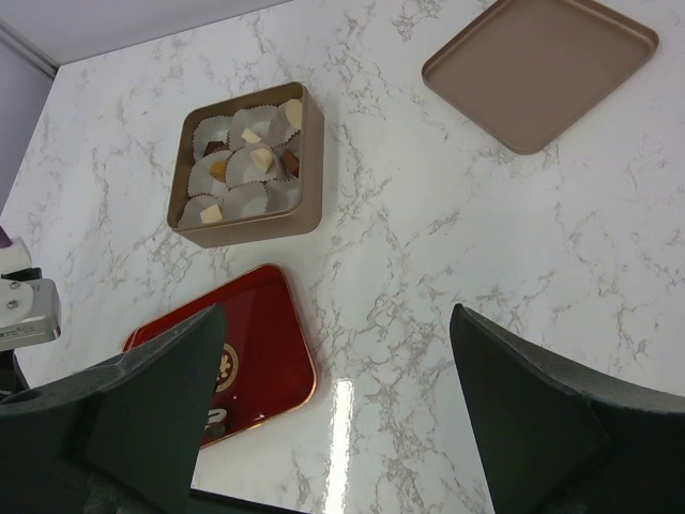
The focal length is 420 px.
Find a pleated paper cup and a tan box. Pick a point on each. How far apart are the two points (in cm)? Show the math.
Pleated paper cup: at (212, 129), depth ~ 58.6 cm
Tan box: at (301, 218), depth ~ 47.6 cm
Offset across the image ~ 19.3 cm
Depth offset = 58.6 - 47.6 = 11.0 cm
Distance = sqrt(offset across the image**2 + depth offset**2) = sqrt(19.3**2 + 11.0**2) = 22.2 cm
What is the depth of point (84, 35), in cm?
80.1
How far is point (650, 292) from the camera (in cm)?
35.9
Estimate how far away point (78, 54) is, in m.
0.846
